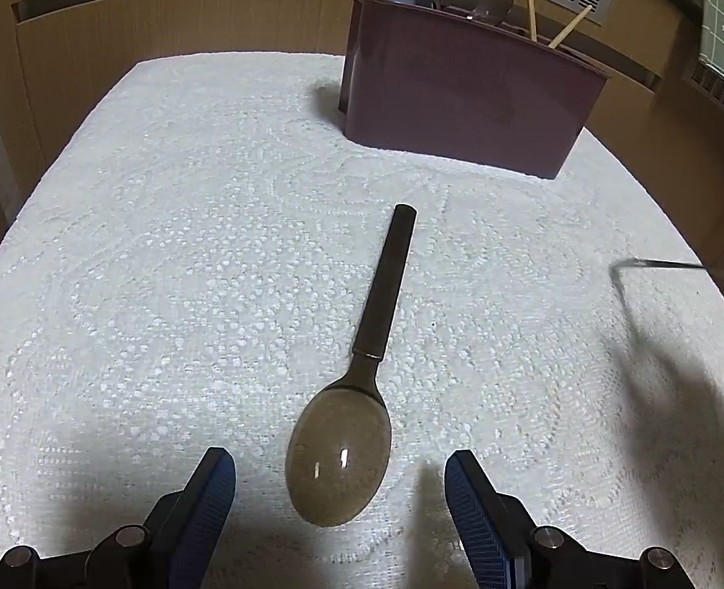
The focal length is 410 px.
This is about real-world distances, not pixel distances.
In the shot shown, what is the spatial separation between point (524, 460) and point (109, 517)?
15.1 cm

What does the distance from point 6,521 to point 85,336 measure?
8.2 cm

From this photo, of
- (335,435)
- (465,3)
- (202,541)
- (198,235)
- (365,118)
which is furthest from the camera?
(465,3)

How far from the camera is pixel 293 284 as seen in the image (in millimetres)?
178

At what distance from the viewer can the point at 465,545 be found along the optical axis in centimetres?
8.9

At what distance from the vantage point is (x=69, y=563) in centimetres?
5.6

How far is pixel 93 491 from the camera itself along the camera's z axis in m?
0.102

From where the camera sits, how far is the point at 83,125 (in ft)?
0.832

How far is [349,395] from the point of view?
142mm

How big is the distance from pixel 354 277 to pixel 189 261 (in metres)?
0.076

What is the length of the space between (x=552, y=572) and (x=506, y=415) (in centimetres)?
9.6

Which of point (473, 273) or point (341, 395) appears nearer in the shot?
point (341, 395)

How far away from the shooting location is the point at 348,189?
0.763ft

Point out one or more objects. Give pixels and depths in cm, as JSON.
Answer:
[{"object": "spoon", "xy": [355, 408], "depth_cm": 13.8}, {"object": "desk", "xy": [83, 267], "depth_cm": 16.2}, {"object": "purple utensil box", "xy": [469, 94], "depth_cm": 24.3}]

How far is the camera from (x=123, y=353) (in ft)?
0.454

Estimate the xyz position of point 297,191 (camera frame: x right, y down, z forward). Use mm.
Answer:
(-35, -58, 223)

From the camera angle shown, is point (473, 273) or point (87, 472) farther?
point (473, 273)

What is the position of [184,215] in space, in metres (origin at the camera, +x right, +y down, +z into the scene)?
(-0.091, -0.043, 0.196)
